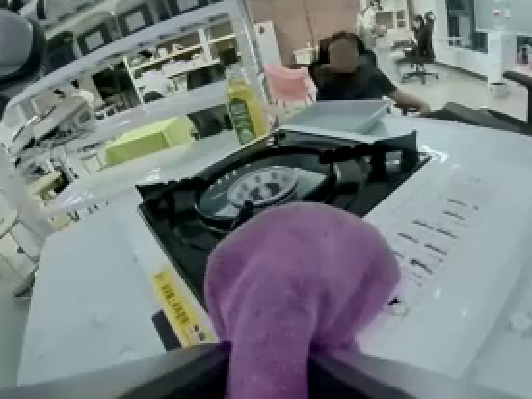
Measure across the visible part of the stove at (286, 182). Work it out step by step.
Real size ≈ 19.0 cm
Edges: (162, 247), (364, 142)
Apparent size = √((364 − 162)² + (247 − 142)²) = 228 px
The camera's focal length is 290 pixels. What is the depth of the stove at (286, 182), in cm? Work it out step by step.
Depth = focal length × real size / apparent size = 290 × 19.0 / 228 = 24.2 cm
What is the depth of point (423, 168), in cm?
21.8
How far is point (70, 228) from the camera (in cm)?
51.2
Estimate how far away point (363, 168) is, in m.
0.243
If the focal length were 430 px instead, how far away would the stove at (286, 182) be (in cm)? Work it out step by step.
Depth = focal length × real size / apparent size = 430 × 19.0 / 228 = 35.8 cm
